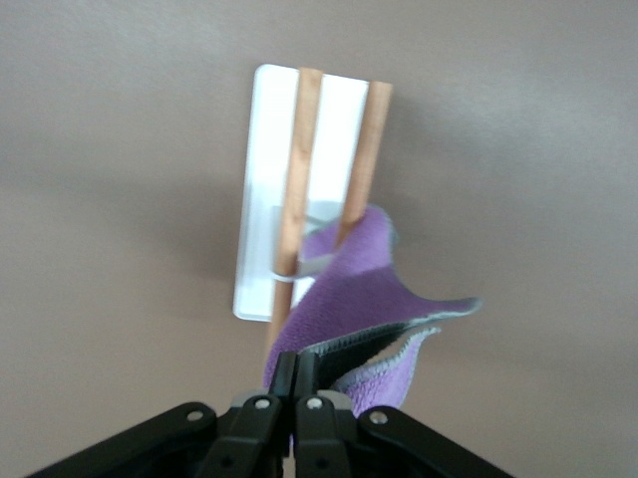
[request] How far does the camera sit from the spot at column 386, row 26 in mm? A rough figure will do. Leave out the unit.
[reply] 307
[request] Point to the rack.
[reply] column 261, row 199
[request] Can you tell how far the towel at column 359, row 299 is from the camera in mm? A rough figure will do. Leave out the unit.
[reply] 205
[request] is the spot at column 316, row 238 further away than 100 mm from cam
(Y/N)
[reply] Y
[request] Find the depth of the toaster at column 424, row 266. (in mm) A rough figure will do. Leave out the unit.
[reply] Not in this picture
